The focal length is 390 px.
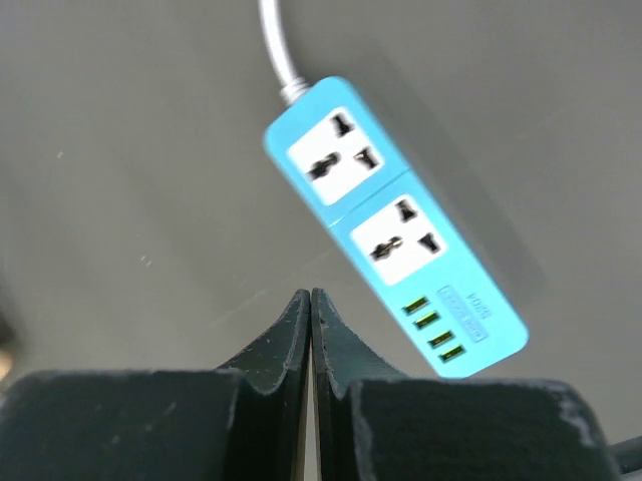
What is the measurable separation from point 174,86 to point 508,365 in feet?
0.817

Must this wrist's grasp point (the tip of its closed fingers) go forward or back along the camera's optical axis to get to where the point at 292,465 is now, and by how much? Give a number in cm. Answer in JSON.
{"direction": "back", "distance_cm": 8.3}

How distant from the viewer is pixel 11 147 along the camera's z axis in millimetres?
257

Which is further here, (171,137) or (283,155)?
(171,137)

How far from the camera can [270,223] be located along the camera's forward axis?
0.232 m

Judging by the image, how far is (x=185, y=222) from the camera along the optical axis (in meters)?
0.244

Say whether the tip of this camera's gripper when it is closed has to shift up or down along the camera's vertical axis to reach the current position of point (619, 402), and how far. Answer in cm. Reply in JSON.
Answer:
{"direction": "down", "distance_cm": 6.8}

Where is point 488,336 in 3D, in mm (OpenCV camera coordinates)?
(81, 45, 189)

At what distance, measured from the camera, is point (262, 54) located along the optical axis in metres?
0.208

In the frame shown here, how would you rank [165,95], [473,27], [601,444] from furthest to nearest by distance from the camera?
[165,95] → [473,27] → [601,444]

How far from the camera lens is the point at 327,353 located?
8.6 cm

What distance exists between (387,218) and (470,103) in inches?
2.86

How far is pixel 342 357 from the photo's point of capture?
8.4 cm

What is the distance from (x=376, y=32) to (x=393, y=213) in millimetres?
92

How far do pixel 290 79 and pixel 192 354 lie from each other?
188 millimetres

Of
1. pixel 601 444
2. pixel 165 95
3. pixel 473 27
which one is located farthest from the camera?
pixel 165 95

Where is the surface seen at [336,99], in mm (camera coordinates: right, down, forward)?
(7, -65, 176)

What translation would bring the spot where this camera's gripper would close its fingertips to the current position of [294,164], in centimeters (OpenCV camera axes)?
(-0.9, -5.8, 3.9)

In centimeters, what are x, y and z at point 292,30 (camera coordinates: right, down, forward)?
(-1.5, -11.1, 20.2)

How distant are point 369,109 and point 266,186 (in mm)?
71

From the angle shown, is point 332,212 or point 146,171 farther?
point 146,171

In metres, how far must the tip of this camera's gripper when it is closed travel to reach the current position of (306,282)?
0.088

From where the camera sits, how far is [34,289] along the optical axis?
28.4 cm

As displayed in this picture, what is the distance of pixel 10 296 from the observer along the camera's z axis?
0.291 metres

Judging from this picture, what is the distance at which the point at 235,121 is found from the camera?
0.725ft

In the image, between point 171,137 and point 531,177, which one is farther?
point 171,137
